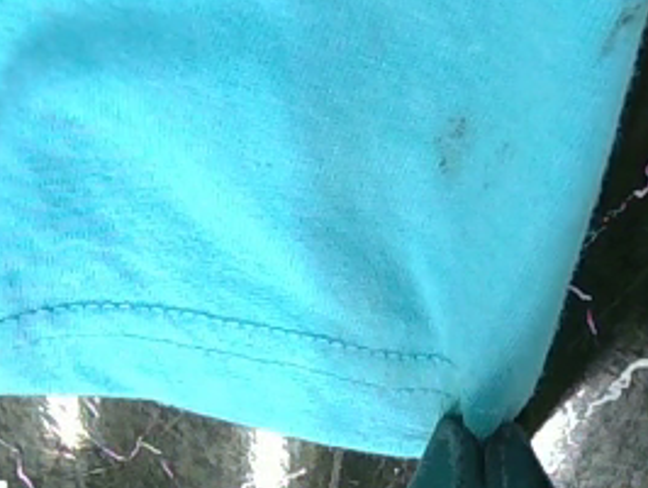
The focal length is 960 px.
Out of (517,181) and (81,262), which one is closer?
(517,181)

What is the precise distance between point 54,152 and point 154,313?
26 mm

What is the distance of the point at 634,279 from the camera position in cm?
12.3

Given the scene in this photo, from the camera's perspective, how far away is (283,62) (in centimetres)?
11.7

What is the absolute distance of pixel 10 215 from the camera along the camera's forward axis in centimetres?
13.5

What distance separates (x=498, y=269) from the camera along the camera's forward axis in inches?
4.77

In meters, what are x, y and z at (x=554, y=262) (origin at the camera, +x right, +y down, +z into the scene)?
(0.029, 0.002, 0.117)

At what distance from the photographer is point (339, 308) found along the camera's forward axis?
13.3 centimetres

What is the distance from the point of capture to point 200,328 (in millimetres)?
140

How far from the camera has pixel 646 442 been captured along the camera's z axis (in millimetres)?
139

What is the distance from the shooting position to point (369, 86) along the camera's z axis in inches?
4.57

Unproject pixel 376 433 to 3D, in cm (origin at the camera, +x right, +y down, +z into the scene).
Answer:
(0.8, 2.8, 14.3)

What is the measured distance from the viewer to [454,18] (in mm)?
108

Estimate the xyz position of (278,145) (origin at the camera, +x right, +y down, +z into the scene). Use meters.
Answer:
(-0.005, -0.012, 0.123)

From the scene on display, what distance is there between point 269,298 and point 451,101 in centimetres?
4.0

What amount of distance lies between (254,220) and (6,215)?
0.109ft

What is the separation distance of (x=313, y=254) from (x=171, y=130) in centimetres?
2.4

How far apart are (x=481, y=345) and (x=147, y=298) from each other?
47mm

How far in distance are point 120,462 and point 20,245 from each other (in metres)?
0.060
